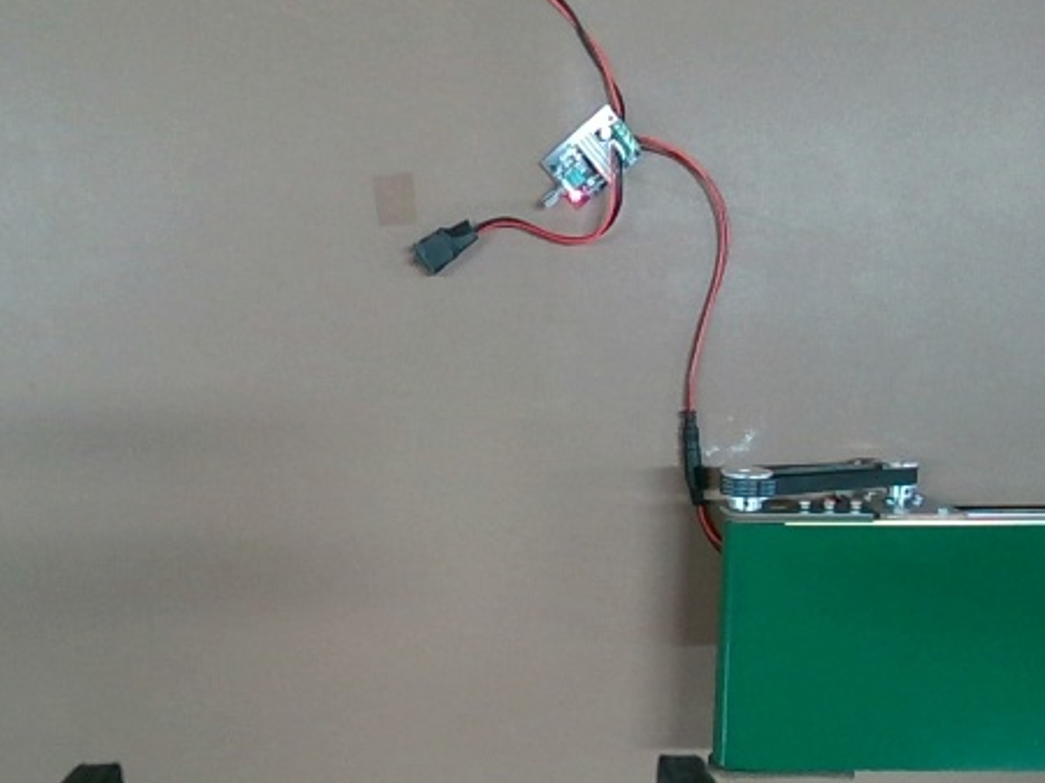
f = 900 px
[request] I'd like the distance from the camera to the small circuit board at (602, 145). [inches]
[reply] About 20.6 in.
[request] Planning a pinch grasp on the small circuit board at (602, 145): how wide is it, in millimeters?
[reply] About 34 mm.
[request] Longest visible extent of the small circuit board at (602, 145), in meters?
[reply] About 0.058 m.
